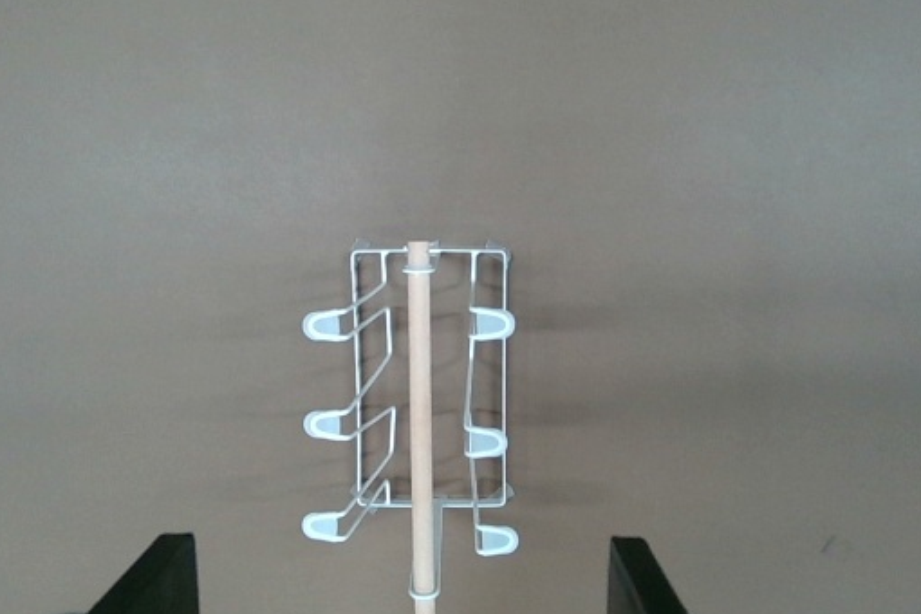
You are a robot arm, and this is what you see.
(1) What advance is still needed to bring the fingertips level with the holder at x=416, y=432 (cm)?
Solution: 27.8 cm.
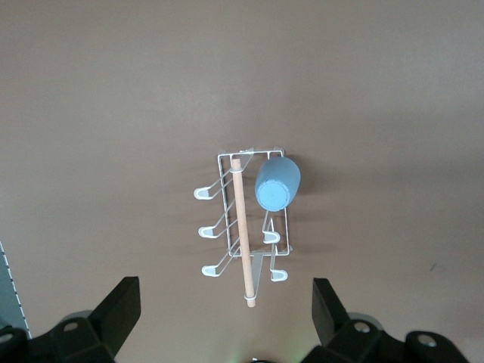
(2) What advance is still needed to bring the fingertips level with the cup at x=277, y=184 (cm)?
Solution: 28.5 cm.
